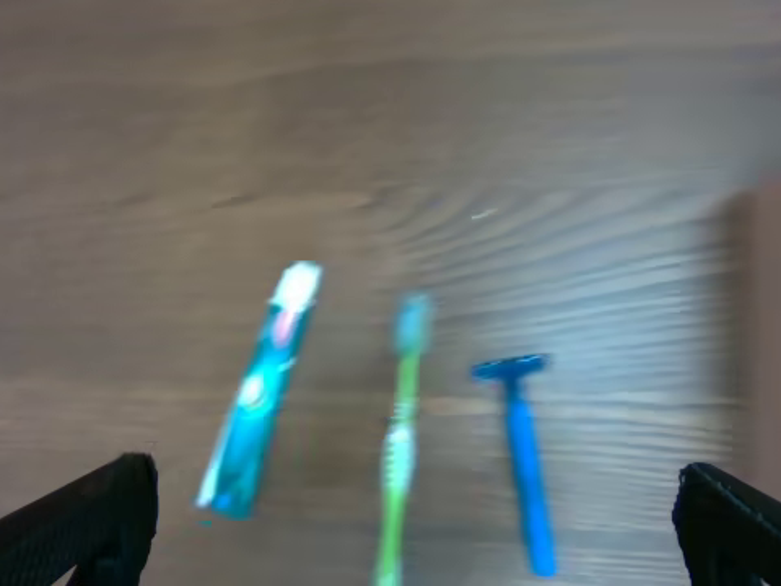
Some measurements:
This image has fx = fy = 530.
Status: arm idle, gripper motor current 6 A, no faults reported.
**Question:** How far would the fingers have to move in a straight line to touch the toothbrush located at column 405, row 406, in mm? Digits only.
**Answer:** 211

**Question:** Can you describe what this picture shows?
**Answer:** A shiny blue packet or tube, a green and blue toothbrush and a blue razor lie on a brown wooden surface, with black gripper fingers at the lower corners.

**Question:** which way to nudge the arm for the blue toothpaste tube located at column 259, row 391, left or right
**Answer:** left

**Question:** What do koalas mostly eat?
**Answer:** Eucalyptus leaves

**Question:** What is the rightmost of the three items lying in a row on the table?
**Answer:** A blue razor

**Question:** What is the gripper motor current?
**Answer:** The gripper motor current is 6 A.

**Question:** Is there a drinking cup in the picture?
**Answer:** No, there isn't

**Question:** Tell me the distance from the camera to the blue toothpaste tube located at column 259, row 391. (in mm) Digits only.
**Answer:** 298

